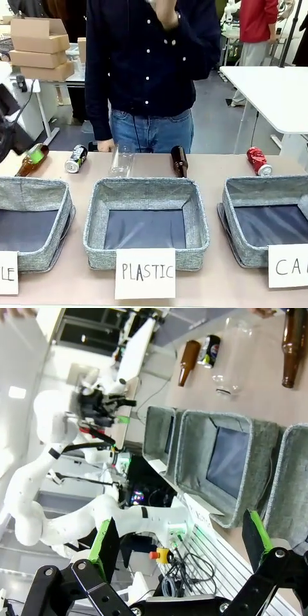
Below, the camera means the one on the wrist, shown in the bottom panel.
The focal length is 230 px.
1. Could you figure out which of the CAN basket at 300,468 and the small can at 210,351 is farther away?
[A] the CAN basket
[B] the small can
[B]
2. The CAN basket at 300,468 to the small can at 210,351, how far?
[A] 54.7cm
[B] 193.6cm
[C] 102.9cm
[A]
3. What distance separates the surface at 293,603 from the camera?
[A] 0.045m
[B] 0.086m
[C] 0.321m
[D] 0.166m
[C]
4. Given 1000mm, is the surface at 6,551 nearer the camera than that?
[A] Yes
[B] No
[B]
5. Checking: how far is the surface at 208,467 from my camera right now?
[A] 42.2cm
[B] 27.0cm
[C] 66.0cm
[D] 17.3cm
[C]
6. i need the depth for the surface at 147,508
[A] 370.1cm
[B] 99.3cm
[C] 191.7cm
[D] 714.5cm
[B]
